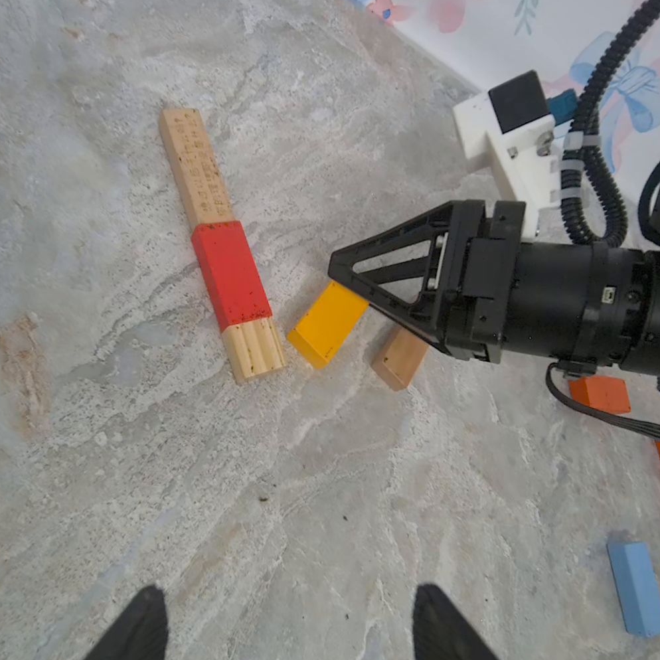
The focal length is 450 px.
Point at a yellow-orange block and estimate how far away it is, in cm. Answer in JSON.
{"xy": [255, 351], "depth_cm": 25.1}
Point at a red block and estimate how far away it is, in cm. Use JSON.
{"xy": [220, 244], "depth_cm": 26.0}
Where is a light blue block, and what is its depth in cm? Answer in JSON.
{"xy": [631, 562], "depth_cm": 34.2}
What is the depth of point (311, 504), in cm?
25.6
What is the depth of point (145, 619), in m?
0.082
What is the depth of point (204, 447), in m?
0.239
